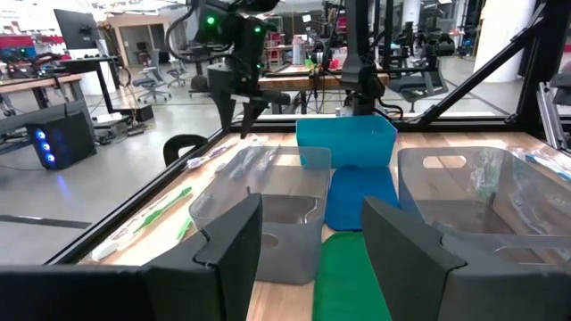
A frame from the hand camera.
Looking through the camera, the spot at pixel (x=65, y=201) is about 90.5 inches away.
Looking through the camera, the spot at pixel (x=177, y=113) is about 182.5 inches away.
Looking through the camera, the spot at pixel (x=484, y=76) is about 25.5 inches away.
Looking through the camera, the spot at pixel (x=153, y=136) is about 146.5 inches away.
